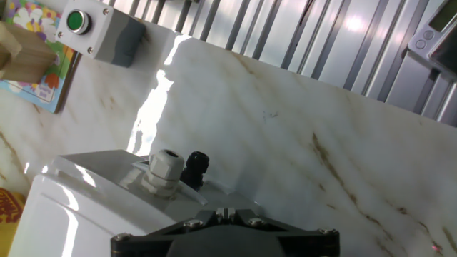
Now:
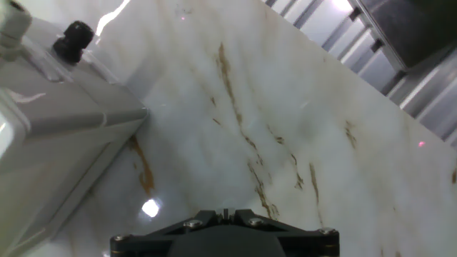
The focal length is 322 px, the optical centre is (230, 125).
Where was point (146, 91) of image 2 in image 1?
[254, 193]
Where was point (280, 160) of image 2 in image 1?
[410, 231]
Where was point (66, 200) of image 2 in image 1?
out of view
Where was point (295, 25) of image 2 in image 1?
[379, 99]
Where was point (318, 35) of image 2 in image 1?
[406, 101]
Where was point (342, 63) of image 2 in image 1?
[440, 121]
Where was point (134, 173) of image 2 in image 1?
out of view
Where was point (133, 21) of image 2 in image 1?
[228, 135]
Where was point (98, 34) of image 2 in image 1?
hidden
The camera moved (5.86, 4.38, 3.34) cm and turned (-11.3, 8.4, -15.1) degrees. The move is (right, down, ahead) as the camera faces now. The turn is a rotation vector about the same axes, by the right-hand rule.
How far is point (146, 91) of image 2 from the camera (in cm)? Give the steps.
Match in image 1: (254, 193)
Lens distortion: small
Corrected for the turn = (254, 193) rotated by (11.3, -8.4, 15.1) degrees = (197, 127)
Shift in x = 197 - 146 = 51 px
Pixels from centre = 197 - 230 = -33 px
Depth = (focal length × move right - pixels from centre × move ahead) / shift = (322 × 5.86 - (-33) × 3.34) / 51 = (1886.92 - (-110.22)) / 51 = 1997.14 / 51 = 39.2 cm
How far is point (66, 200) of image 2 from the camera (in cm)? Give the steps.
Match in image 1: out of view, so can't triangulate
Estimated depth ≈ 40.2 cm
